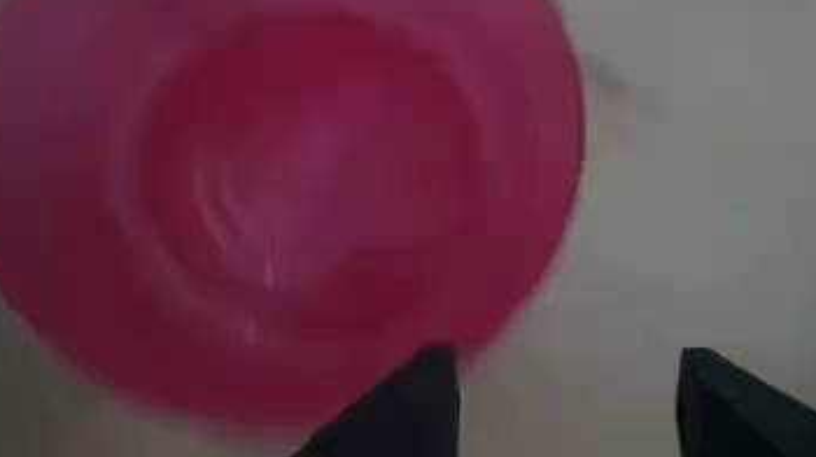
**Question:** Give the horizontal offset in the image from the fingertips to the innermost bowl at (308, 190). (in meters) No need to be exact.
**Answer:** Left by 0.06 meters.

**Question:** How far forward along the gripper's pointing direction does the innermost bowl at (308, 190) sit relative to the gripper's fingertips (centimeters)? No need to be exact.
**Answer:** 8 centimeters.

